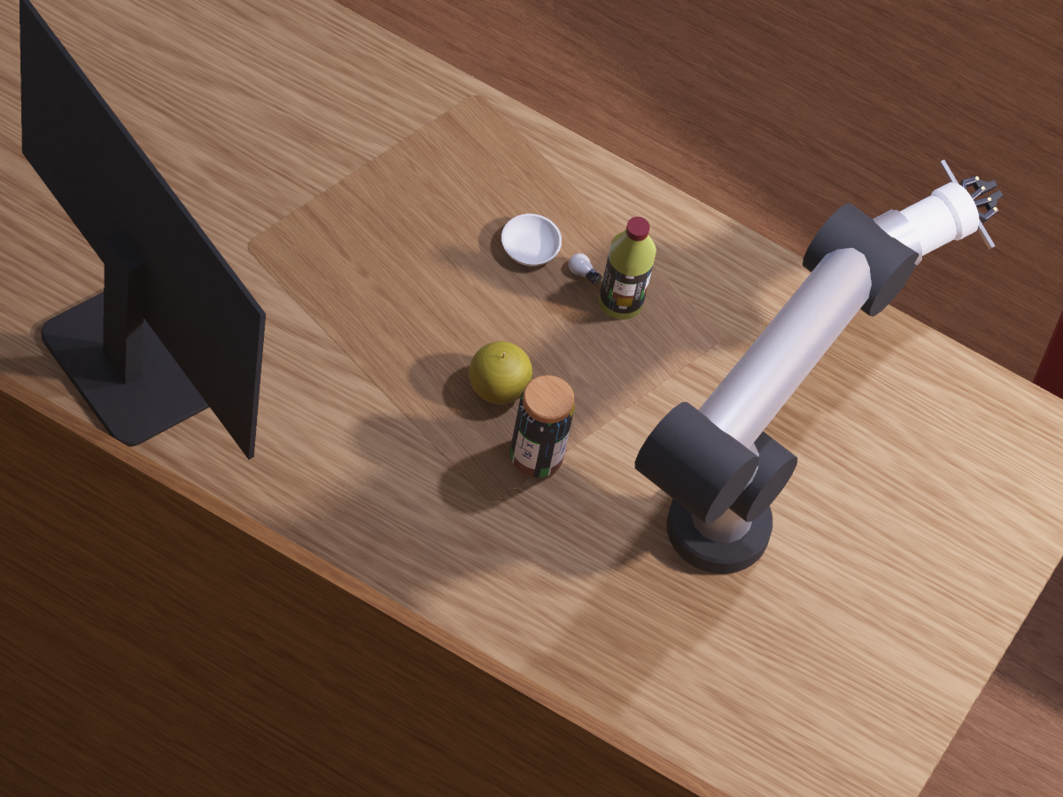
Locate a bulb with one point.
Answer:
(584, 268)

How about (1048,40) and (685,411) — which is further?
(1048,40)

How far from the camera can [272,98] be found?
16.989 feet

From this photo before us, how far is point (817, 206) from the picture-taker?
248.16 inches

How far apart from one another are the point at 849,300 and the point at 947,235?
0.20 metres

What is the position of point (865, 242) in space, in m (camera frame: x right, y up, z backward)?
(0.430, 0.201, -4.855)

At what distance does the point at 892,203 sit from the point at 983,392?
4.302 ft

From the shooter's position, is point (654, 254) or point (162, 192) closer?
point (162, 192)

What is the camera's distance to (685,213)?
16.901ft

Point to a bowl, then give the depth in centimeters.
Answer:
[531,239], 509.7 centimeters

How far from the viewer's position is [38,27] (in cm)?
461.8

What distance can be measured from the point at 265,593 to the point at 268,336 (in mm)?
532

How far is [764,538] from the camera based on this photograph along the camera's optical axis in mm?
4858

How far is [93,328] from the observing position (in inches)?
194.69

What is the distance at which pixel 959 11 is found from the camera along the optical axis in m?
6.55

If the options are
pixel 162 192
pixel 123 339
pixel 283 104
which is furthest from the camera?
pixel 283 104

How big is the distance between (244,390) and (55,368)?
421 millimetres

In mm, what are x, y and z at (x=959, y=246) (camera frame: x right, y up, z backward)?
(715, 254, -6292)

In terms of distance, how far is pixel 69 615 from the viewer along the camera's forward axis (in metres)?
4.91
